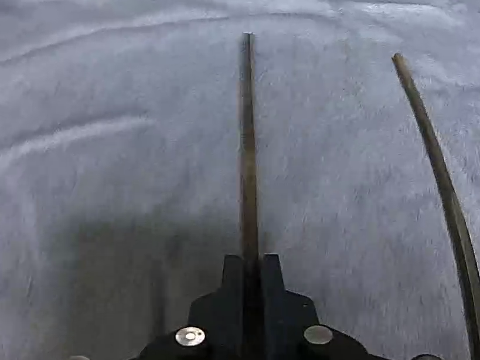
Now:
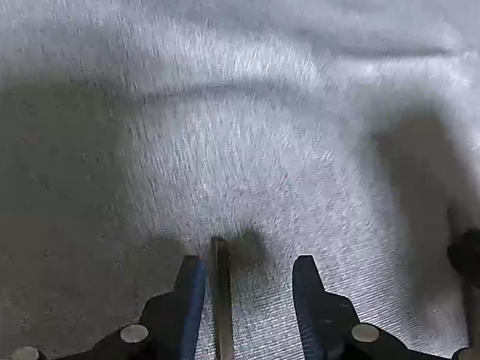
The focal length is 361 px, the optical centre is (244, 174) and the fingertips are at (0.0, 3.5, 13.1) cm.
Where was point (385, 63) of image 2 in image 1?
[382, 5]
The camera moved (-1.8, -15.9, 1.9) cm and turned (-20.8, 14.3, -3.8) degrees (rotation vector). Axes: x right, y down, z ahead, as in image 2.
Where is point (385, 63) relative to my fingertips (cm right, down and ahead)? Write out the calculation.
In image 1: (382, 5)
Lens distortion: too large to triangulate
Depth by eye ≈ 20.9 cm
Right of the camera ≈ 8.9 cm
Down from the camera ≈ -7.1 cm
Offset = (right, down, depth) - fingertips = (8.9, -7.1, 20.9) - (0.0, 3.5, 13.1) = (8.9, -10.6, 7.8) cm
If I closed now, would that point be between the fingertips? no
